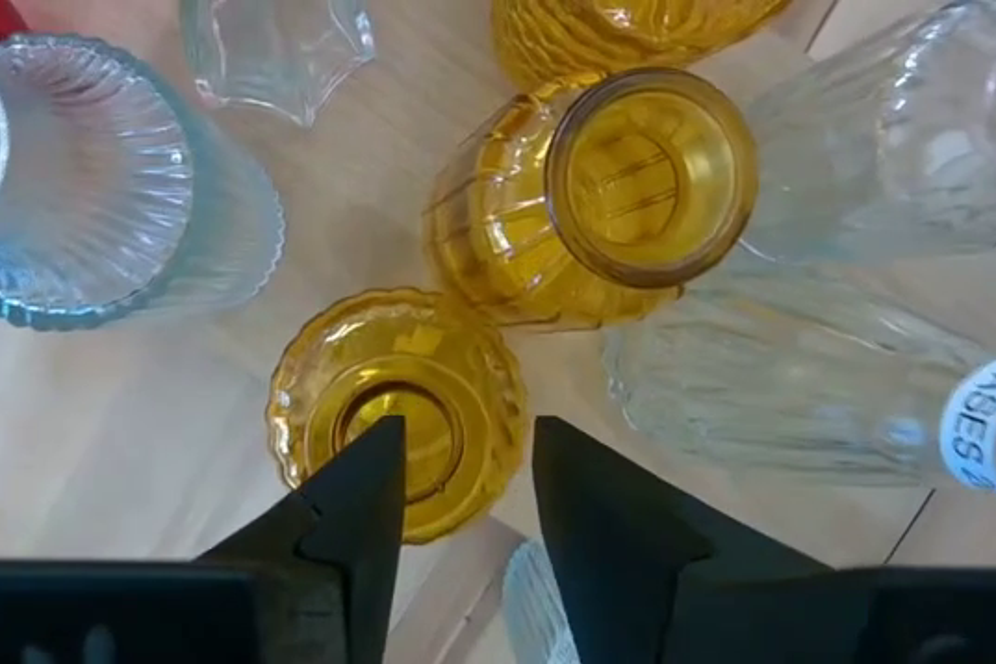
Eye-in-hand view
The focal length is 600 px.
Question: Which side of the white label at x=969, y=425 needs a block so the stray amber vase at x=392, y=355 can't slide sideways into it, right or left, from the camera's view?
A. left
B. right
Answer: A.

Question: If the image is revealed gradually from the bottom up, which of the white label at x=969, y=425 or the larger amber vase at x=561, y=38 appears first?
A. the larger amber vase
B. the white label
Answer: B.

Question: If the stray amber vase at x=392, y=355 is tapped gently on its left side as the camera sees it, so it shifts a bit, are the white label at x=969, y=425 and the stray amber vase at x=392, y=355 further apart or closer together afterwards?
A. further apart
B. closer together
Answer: B.

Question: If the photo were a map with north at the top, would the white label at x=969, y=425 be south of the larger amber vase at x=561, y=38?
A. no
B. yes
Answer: B.

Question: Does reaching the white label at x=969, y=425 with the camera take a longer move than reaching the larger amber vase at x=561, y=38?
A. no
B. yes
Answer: A.

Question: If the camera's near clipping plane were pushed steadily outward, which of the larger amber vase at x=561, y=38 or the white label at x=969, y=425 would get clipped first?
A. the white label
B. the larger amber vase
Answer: A.

